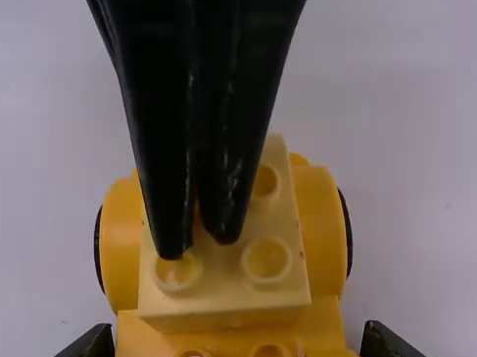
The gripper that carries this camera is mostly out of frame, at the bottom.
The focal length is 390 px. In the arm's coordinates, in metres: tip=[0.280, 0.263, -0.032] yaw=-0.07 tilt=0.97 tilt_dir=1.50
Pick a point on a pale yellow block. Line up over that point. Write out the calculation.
Pale yellow block: at (221, 300)
Spot straight below the gripper: (240, 344)
Offset right in the picture ≈ -0.003 m
Offset up in the picture ≈ 0.003 m
Picture right, in the arm's axes = (cos(yaw), sin(yaw)) = (cos(-0.07), sin(-0.07)) = (0.998, -0.070)
Picture up, in the arm's axes = (-sin(yaw), cos(yaw)) = (0.070, 0.998)
Move = offset right * picture right + offset up * picture up = -0.003 * (0.998, -0.070) + 0.003 * (0.070, 0.998) = (-0.003, 0.003) m
Target = tip + move = (0.280, 0.263) + (-0.003, 0.003) = (0.277, 0.266) m
Distance to move = sqrt((-0.003)^2 + 0.003^2) = 0.004 m
Lined up before the move (within 0.02 m)? 0.004 < 0.02, so yes
